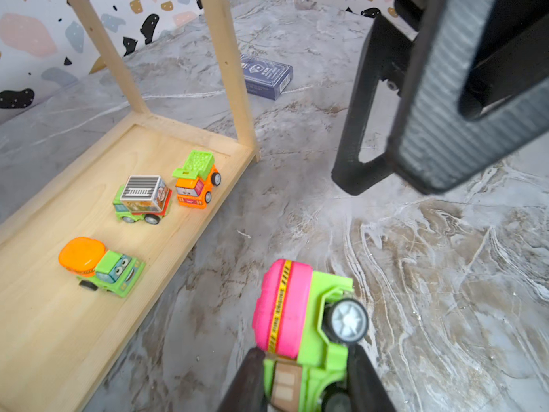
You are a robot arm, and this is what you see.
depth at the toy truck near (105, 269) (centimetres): 20
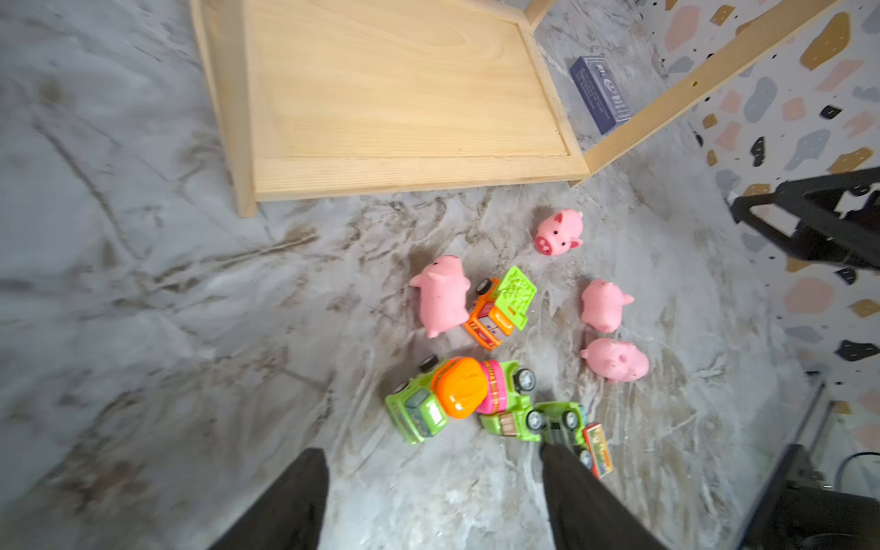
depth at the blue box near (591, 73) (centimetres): 37
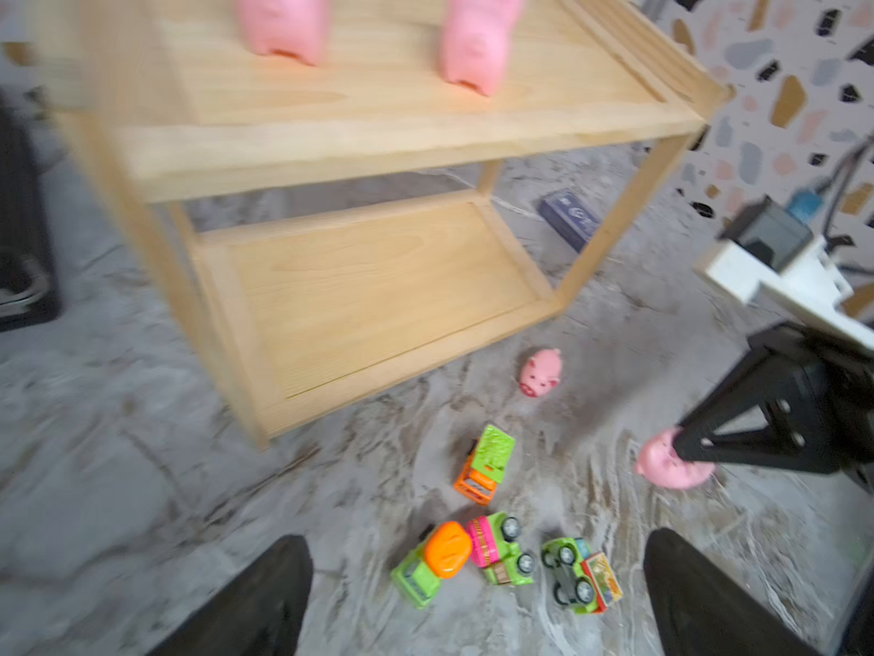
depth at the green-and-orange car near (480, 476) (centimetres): 27
